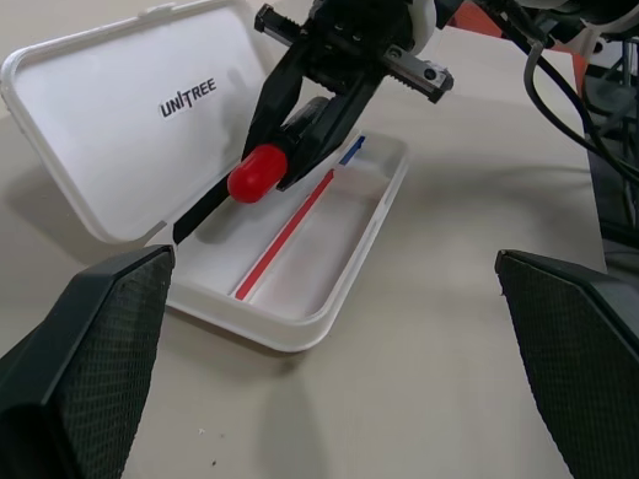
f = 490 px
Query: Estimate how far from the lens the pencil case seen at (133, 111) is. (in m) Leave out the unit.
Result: 0.218
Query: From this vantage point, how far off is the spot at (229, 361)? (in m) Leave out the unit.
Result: 0.184
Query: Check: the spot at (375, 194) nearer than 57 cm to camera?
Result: Yep
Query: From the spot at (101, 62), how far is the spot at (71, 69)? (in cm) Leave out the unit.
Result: 1.7
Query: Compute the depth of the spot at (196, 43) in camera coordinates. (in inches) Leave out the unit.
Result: 10.3
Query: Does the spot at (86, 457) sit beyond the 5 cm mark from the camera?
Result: Yep
